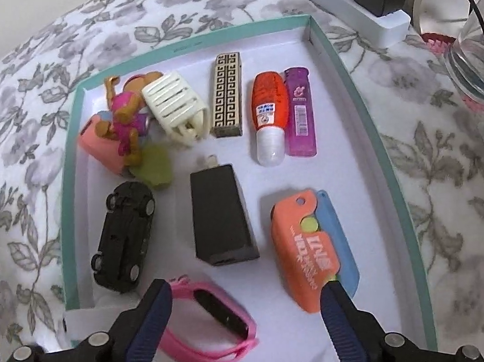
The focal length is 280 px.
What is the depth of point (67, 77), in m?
0.268
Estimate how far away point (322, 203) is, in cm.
16.2
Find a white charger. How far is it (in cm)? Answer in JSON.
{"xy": [87, 319], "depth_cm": 13.8}
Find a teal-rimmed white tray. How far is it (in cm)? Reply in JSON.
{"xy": [370, 143], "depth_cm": 17.4}
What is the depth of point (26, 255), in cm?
21.0
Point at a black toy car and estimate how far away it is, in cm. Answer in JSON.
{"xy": [124, 239], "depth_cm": 16.7}
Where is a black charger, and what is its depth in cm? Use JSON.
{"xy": [222, 221], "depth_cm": 14.7}
